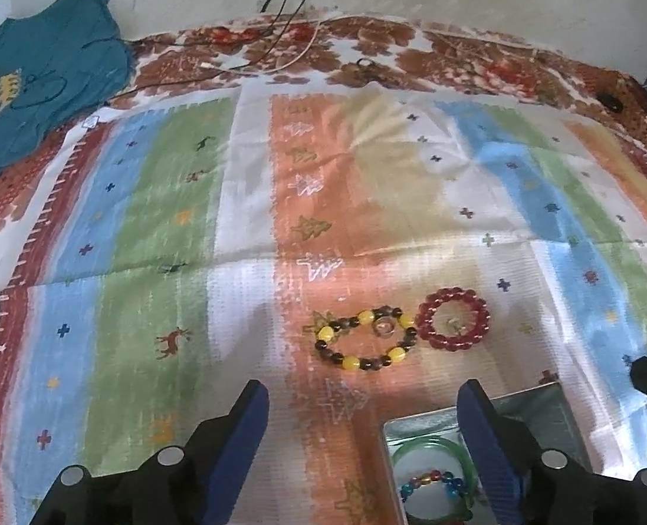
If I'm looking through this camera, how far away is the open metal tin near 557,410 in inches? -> It's about 8.2 inches away.
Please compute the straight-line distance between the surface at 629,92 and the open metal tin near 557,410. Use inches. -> The distance is about 45.4 inches.
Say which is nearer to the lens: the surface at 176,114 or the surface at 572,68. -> The surface at 176,114, by the look of it.
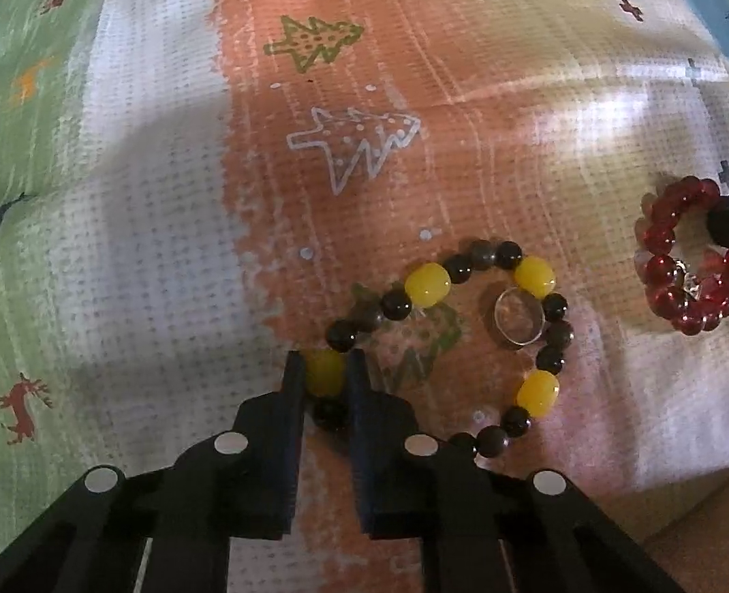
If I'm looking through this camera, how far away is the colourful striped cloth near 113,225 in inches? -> It's about 4.6 inches away.
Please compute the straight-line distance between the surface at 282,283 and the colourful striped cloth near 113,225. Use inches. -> The distance is about 2.3 inches.
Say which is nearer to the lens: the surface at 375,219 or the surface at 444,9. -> The surface at 375,219, by the look of it.
